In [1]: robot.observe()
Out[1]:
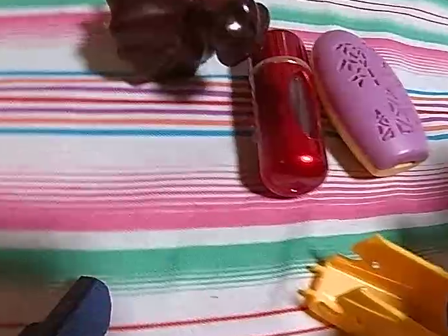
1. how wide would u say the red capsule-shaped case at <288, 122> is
2.5 centimetres.
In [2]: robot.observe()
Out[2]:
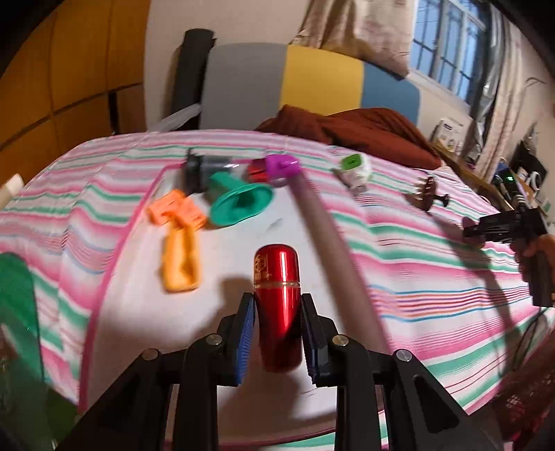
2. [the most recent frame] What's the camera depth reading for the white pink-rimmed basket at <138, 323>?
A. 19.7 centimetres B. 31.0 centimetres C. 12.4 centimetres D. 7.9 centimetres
C
